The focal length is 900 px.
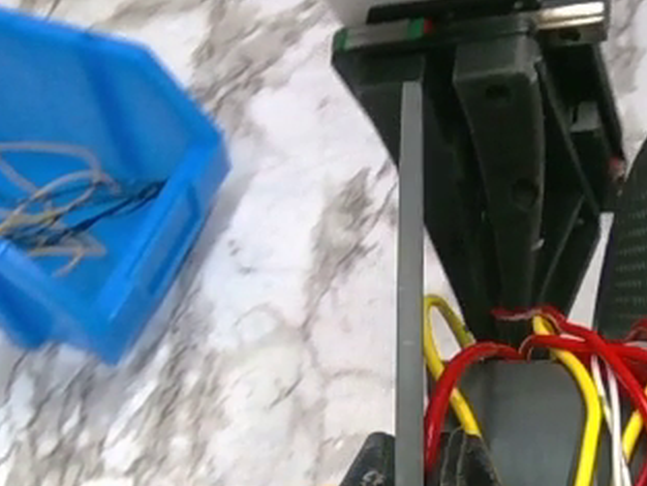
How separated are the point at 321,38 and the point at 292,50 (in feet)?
0.081

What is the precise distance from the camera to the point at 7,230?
59.3 centimetres

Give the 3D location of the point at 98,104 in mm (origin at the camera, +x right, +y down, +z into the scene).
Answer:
(-130, -80, 573)

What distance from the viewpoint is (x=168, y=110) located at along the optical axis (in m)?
0.550

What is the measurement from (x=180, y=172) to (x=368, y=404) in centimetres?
17.4

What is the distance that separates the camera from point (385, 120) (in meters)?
0.265

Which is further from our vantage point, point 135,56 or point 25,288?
point 135,56

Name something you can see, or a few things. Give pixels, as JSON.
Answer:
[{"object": "cables", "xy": [623, 437]}]

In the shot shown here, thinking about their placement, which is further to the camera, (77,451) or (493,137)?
(77,451)

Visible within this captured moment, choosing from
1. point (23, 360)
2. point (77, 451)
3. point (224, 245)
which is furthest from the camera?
point (224, 245)

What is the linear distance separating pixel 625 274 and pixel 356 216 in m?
0.389

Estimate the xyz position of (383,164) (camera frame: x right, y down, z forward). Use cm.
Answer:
(4.3, -5.2, 61.9)

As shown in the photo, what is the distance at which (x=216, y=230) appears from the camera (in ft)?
1.952

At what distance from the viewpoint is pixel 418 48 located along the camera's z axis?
25.4 cm

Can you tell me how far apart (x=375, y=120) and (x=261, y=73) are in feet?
1.382

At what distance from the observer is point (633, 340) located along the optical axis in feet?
0.610

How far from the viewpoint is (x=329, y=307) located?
0.555 metres

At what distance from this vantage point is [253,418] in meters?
0.515
